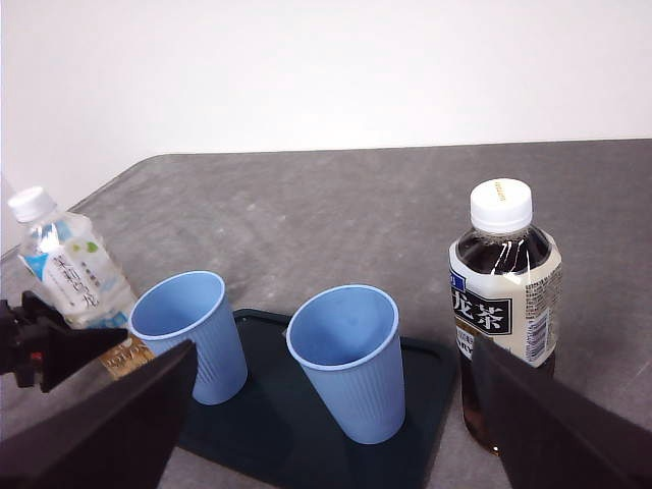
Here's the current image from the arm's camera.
Shift needed to aim at the tray seen at (x=275, y=433), excluding any forward motion? In meters, please. Number only. Count right and down as positive.
-0.050, 0.221
Please check if the fingers are aligned to the bottle seen at (x=505, y=262) within 0.05 metres. Yes or no?
no
Tell me the along-axis distance from the gripper's tips to the tray seen at (x=275, y=433). In meters, please. Number only.
0.203
Moving forward 0.3 metres along where it's aimed, does the hand stay short of the bottle seen at (x=505, y=262)? Yes or no?
no
